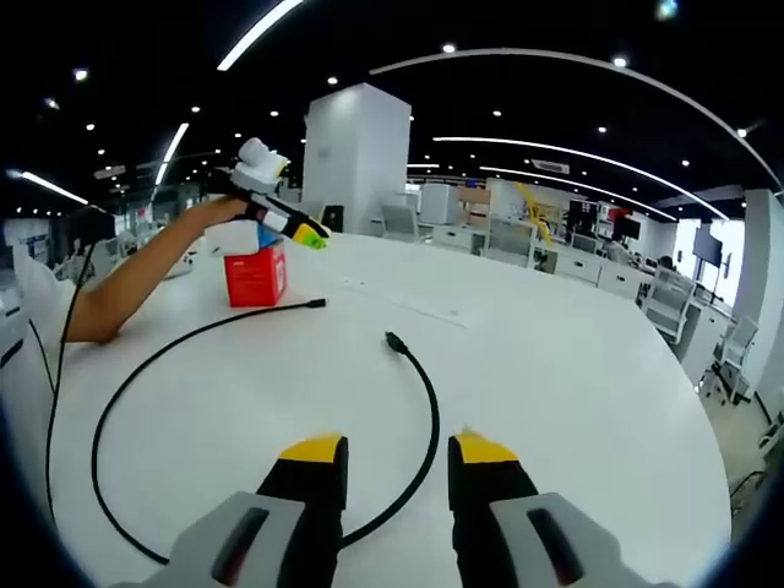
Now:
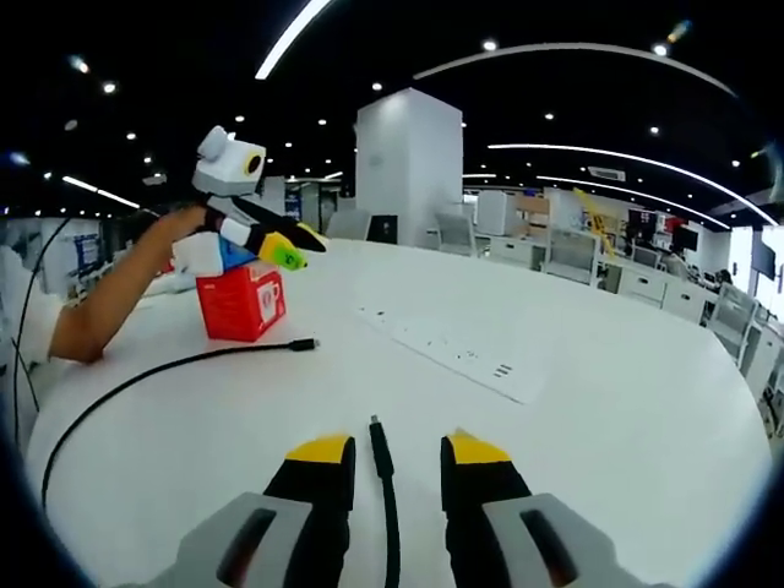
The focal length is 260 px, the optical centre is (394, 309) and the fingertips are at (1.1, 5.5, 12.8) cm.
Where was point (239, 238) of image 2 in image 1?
[278, 225]
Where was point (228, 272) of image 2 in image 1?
[260, 251]
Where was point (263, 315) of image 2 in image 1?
[278, 285]
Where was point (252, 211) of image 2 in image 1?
[279, 205]
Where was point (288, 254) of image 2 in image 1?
[314, 238]
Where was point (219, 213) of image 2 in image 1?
[261, 206]
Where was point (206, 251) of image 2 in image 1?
[243, 235]
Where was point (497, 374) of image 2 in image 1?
[457, 329]
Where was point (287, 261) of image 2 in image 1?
[313, 243]
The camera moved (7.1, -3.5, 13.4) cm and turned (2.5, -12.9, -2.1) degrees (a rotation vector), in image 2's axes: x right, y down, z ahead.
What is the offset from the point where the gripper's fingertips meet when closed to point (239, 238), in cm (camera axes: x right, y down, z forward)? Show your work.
Match in image 1: (278, 225)
Lens distortion: too large to triangulate
Estimated depth ≈ 21.2 cm
Right of the camera ≈ -15.0 cm
Down from the camera ≈ -6.9 cm
From the fingertips = (right, down, depth) − fingertips = (-15.0, -6.9, 21.2) − (1.1, 5.5, 12.8) = (-16.1, -12.4, 8.4) cm
Is that point where the fingertips would close? no
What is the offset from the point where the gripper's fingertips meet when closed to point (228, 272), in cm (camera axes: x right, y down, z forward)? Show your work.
Match in image 1: (260, 251)
Lens distortion: too large to triangulate
Estimated depth ≈ 25.0 cm
Right of the camera ≈ -18.9 cm
Down from the camera ≈ -4.2 cm
From the fingertips = (right, down, depth) − fingertips = (-18.9, -4.2, 25.0) − (1.1, 5.5, 12.8) = (-20.0, -9.7, 12.2) cm
Is that point where the fingertips would close? no
